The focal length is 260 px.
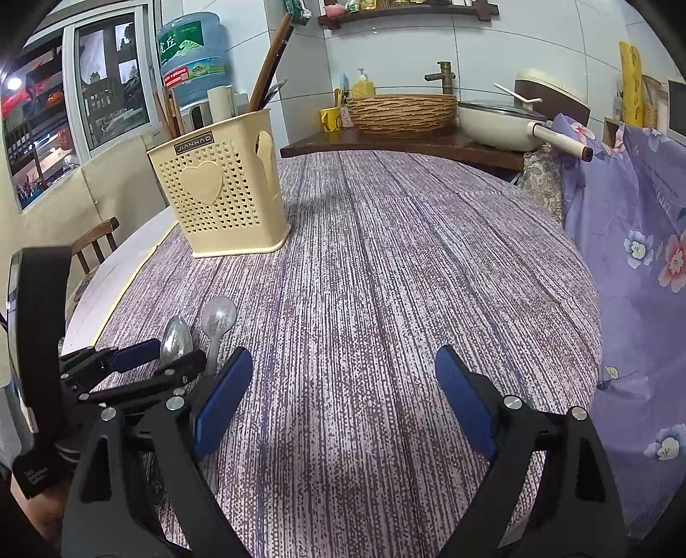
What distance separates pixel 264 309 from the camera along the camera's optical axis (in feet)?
0.727

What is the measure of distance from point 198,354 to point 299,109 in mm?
1014

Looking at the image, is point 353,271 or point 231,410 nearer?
point 231,410

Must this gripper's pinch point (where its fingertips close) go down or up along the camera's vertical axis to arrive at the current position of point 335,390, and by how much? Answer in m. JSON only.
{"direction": "down", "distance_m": 0.035}

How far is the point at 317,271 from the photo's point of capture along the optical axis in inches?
10.01

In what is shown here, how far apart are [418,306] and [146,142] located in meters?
1.178

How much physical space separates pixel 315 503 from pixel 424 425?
76 mm

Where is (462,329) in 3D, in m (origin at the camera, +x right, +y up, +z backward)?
(0.087, -0.038, -0.178)

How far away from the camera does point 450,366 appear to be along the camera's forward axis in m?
0.096

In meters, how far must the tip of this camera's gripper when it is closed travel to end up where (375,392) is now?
0.046

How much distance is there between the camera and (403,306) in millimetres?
205

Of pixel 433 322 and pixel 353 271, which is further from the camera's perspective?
pixel 353 271

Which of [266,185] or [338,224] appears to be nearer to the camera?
[266,185]

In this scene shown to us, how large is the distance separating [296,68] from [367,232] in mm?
933

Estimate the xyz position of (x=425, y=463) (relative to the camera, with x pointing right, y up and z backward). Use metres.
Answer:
(0.044, -0.100, -0.112)

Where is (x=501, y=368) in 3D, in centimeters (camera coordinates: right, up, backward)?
(10.6, -6.1, -14.7)

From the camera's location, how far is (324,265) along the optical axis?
0.260 m

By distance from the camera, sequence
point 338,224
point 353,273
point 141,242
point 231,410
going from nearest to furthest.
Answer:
1. point 231,410
2. point 353,273
3. point 338,224
4. point 141,242

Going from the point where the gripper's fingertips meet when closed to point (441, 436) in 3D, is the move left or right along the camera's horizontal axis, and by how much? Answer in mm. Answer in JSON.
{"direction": "right", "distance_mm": 54}

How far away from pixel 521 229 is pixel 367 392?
0.272 m

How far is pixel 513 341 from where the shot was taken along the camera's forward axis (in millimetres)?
160

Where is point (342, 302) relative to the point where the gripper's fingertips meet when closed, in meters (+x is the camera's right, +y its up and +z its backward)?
(-0.002, 0.015, -0.088)

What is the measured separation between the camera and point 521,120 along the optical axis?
0.465 m

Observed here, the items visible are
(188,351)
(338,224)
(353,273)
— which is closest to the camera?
(188,351)

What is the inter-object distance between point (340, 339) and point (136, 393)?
0.465 ft

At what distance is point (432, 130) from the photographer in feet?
2.265

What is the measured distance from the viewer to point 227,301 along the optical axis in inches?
8.38
